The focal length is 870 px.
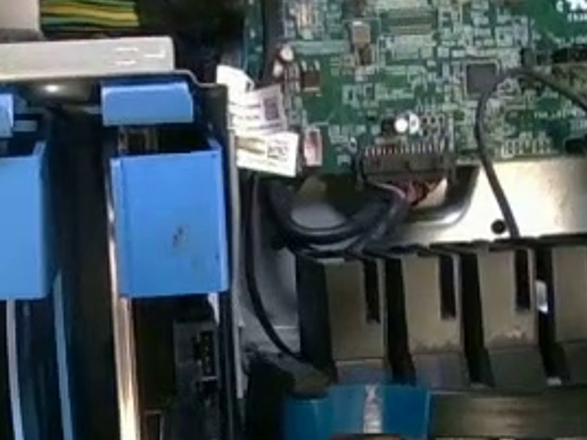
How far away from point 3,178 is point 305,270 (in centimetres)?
11.2

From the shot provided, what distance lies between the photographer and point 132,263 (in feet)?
0.520

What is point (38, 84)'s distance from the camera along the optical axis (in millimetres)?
155

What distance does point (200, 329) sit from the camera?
6.71 inches

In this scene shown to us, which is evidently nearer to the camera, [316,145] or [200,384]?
[200,384]

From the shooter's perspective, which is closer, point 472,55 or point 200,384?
point 200,384

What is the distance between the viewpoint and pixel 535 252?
0.811ft

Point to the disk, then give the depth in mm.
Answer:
[189, 381], 171 mm

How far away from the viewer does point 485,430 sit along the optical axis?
0.227m

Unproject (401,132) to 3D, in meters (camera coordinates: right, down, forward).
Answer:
(0.036, -0.030, 0.301)

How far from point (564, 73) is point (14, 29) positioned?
0.660ft

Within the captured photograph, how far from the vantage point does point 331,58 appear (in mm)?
304

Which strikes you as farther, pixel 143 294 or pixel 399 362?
pixel 399 362

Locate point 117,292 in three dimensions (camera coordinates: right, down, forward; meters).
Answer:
(-0.034, 0.014, 0.164)

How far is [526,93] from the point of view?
0.320m

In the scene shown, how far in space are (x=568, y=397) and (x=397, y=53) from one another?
5.19 inches

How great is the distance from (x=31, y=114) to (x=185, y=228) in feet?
0.125

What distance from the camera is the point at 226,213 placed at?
164 millimetres
